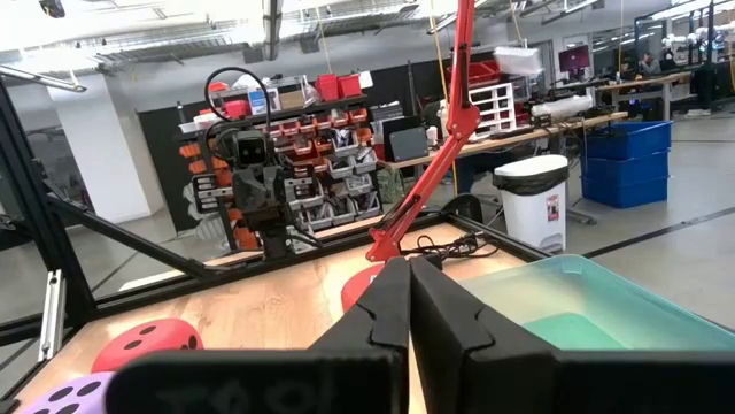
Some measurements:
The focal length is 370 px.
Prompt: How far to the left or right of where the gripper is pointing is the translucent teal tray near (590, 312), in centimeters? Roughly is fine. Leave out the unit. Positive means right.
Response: 23

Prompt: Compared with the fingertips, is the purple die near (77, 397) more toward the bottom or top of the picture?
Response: bottom

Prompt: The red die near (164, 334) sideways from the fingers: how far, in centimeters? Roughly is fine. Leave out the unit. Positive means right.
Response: -24

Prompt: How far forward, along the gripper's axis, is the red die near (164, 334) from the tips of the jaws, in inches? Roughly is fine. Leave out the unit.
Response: 9

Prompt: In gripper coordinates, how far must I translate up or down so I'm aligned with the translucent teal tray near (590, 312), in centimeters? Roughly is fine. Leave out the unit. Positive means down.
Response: 19

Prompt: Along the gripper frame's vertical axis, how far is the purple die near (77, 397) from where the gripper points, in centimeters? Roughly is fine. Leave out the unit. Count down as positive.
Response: 21

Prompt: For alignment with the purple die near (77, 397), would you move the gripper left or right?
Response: left

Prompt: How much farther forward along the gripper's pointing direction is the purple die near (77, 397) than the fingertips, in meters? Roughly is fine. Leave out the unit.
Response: 0.14

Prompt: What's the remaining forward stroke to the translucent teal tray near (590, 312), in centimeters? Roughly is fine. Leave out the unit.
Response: 24

